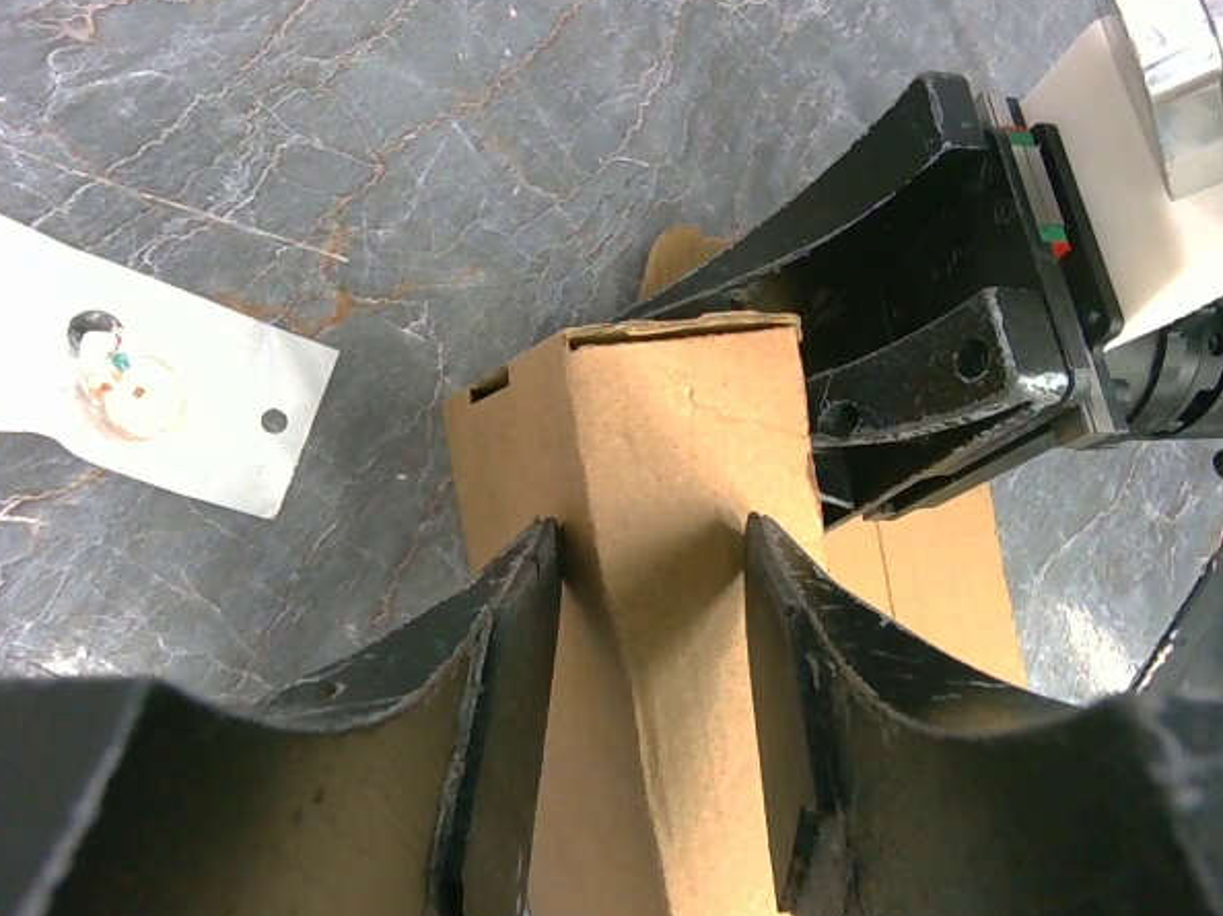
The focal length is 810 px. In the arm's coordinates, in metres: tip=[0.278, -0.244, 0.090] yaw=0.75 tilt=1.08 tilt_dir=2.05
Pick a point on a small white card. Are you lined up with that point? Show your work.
Small white card: pixel (192, 400)
Spot straight below the gripper: (648, 539)
Gap right in the picture ≈ -0.081 m
Gap up in the picture ≈ 0.033 m
Picture right, in the arm's axes = (cos(yaw), sin(yaw)) = (cos(0.75), sin(0.75)) = (0.732, 0.682)
Picture up, in the arm's axes = (-sin(yaw), cos(yaw)) = (-0.682, 0.732)
Move = gap right × picture right + gap up × picture up = -0.081 × (0.732, 0.682) + 0.033 × (-0.682, 0.732) = (-0.082, -0.031) m
Goal = tip + move = (0.278, -0.244) + (-0.082, -0.031) = (0.196, -0.275) m
Length of the move = √((-0.082)² + (-0.031)²) = 0.088 m
Lined up (within 0.02 m)? 0.088 ≥ 0.02, so no
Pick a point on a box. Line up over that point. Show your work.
Box: pixel (645, 433)
Spot straight below the gripper: (648, 539)
Gap right in the picture ≈ -0.005 m
Gap up in the picture ≈ 0.018 m
Picture right, in the arm's axes = (cos(yaw), sin(yaw)) = (cos(0.75), sin(0.75)) = (0.732, 0.682)
Picture up, in the arm's axes = (-sin(yaw), cos(yaw)) = (-0.682, 0.732)
Move = gap right × picture right + gap up × picture up = -0.005 × (0.732, 0.682) + 0.018 × (-0.682, 0.732) = (-0.016, 0.010) m
Goal = tip + move = (0.278, -0.244) + (-0.016, 0.010) = (0.262, -0.234) m
Length of the move = √((-0.016)² + 0.010²) = 0.019 m
Lined up before the move (within 0.02 m)? 0.019 < 0.02, so yes
